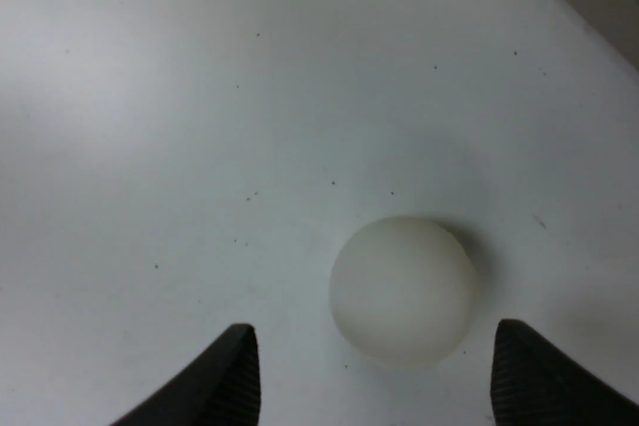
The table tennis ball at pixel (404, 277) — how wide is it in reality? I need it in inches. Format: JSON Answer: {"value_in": 1.8}
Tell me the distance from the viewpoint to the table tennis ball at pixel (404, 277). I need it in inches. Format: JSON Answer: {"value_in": 6.4}
